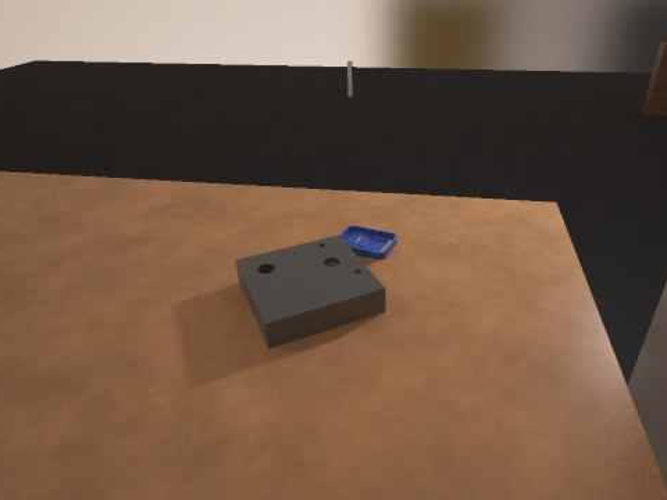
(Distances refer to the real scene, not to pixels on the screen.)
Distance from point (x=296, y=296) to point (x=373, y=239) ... 20.0 cm
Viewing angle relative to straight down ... 59°
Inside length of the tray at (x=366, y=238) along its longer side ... 7.4 cm
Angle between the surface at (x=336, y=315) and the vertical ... 0°
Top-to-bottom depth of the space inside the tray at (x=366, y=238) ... 0.9 cm
